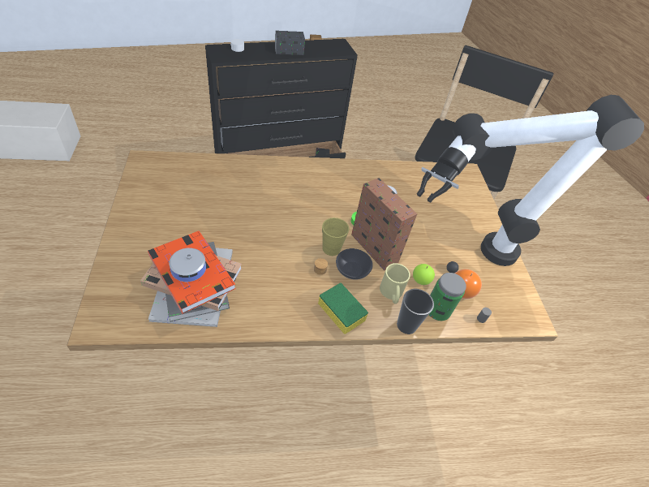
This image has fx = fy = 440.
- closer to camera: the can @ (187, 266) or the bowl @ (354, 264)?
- The can.
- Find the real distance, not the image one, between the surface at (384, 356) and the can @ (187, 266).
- 44.3 inches.
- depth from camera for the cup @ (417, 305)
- 44.5 inches.
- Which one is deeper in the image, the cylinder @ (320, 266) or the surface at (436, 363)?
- The surface at (436, 363).
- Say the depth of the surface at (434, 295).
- 44.5 inches.
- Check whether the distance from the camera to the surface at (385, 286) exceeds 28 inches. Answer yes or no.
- Yes.
